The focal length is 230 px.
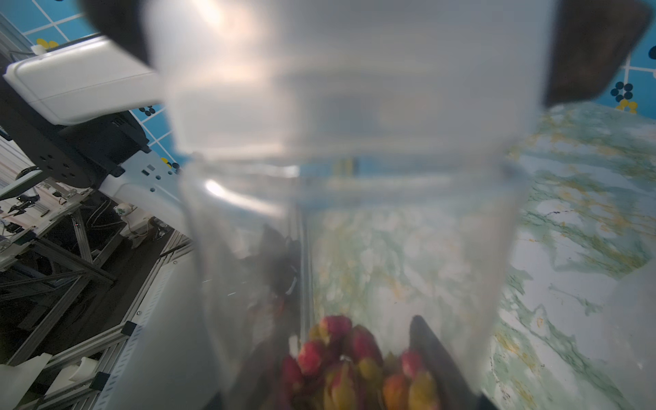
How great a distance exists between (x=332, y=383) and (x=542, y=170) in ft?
1.694

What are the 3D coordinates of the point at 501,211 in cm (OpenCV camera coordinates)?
(27.2, 1.7, 39.1)

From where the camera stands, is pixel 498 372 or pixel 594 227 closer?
pixel 498 372

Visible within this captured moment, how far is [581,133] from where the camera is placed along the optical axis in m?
0.457

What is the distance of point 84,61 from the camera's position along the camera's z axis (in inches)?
7.60

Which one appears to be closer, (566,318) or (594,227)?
(566,318)

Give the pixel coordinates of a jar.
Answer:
[355,177]

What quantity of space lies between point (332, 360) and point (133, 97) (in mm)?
265

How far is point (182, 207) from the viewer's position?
33.7 cm

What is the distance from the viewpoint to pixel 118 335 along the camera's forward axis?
0.589 meters

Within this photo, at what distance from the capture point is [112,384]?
1.637 feet

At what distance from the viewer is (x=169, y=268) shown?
720mm

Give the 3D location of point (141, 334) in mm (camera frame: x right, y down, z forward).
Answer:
(-498, 312, 570)

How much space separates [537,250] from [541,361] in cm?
14.8

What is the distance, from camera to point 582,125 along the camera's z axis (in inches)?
18.49

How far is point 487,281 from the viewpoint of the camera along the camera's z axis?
339 millimetres

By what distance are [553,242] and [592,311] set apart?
97mm

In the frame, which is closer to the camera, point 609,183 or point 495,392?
point 495,392
